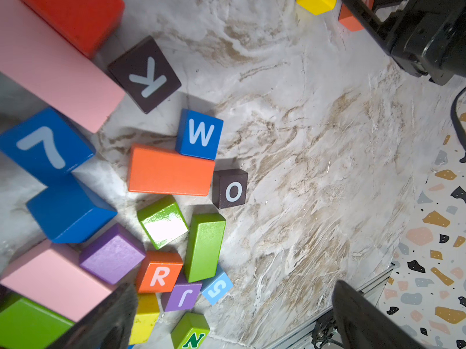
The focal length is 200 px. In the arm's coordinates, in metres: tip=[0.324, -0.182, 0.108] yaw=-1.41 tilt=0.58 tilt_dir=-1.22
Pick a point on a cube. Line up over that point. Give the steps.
Cube: pixel (160, 216)
Going straight down, the gripper lands at: (180, 216)
Error right in the picture ≈ -0.014 m
Error up in the picture ≈ 0.004 m
Picture right, in the arm's axes = (cos(yaw), sin(yaw)) = (cos(-1.41), sin(-1.41)) = (0.160, -0.987)
Picture up, in the arm's axes = (-sin(yaw), cos(yaw)) = (0.987, 0.160)
Move = error right · picture right + error up · picture up = -0.014 · (0.160, -0.987) + 0.004 · (0.987, 0.160) = (0.002, 0.014) m
Goal = tip + move = (0.324, -0.182) + (0.002, 0.014) = (0.326, -0.168) m
Length of the move = √(0.002² + 0.014²) = 0.014 m
Lined up already (within 0.02 m)? 0.014 < 0.02, so yes
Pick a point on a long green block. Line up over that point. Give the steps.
Long green block: pixel (207, 224)
Going straight down, the gripper lands at: (180, 216)
Error right in the picture ≈ 0.023 m
Error up in the picture ≈ -0.015 m
Picture right, in the arm's axes = (cos(yaw), sin(yaw)) = (cos(-1.41), sin(-1.41)) = (0.160, -0.987)
Picture up, in the arm's axes = (-sin(yaw), cos(yaw)) = (0.987, 0.160)
Move = error right · picture right + error up · picture up = 0.023 · (0.160, -0.987) + (-0.015) · (0.987, 0.160) = (-0.011, -0.025) m
Goal = tip + move = (0.324, -0.182) + (-0.011, -0.025) = (0.313, -0.207) m
Length of the move = √((-0.011)² + (-0.025)²) = 0.027 m
Lined up already (within 0.02 m)? 0.027 ≥ 0.02, so no
